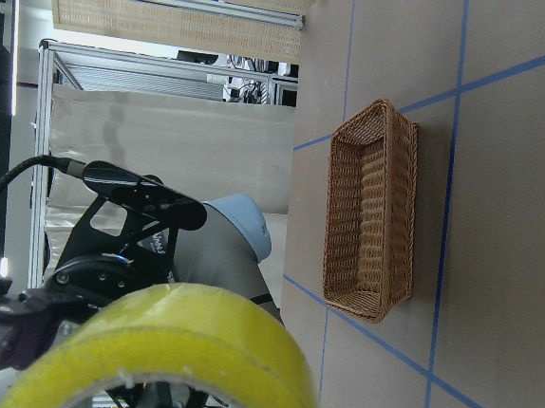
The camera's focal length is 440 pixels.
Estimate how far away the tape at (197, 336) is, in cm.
14.2
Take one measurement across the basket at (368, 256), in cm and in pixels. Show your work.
True size ~ 34.5 cm
Opposite edges: (366, 320), (373, 103)
Apparent size = sqrt((373 - 366)**2 + (320 - 103)**2) = 217 px
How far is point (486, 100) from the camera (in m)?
0.547
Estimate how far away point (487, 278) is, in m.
0.528
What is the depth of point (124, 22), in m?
1.739
